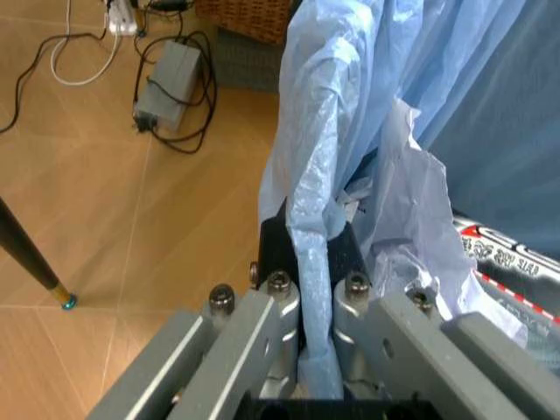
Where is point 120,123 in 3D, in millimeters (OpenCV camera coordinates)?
(-528, -218, 939)

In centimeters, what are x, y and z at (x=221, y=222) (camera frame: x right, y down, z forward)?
(-17.3, 2.5, 85.6)

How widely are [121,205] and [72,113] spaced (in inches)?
13.01

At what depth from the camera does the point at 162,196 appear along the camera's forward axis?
34.09 inches

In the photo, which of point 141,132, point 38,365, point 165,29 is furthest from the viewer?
point 165,29

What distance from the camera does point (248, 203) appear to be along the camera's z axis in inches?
34.95

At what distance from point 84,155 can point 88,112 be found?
13.2 centimetres

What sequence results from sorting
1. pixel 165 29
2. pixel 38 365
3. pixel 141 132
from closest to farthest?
pixel 38 365
pixel 141 132
pixel 165 29

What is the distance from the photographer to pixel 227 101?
3.349 ft

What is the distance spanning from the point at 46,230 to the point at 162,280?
347mm

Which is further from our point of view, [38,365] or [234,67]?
[234,67]

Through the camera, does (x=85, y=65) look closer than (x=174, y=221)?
No

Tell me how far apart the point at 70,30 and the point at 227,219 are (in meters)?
0.848

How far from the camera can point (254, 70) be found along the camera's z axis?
1003 millimetres

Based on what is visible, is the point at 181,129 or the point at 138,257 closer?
the point at 138,257

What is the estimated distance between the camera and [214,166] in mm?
920

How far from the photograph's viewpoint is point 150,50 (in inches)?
41.71

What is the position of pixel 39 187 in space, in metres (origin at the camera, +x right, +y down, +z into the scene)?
(-0.709, -0.053, 0.834)

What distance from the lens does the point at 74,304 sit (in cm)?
73.4

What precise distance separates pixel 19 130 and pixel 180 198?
546 mm

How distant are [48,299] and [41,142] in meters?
0.400

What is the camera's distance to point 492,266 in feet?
0.492

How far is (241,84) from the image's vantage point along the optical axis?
40.81 inches
